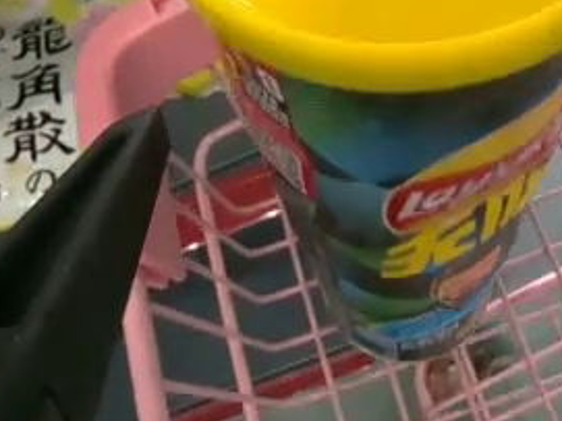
What distance separates the can at (407, 73) from the spot at (502, 133)? Don't use digits. Three centimetres.
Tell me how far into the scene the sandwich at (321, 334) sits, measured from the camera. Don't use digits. Not in view.
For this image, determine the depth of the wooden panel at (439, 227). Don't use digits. No wooden panel visible.
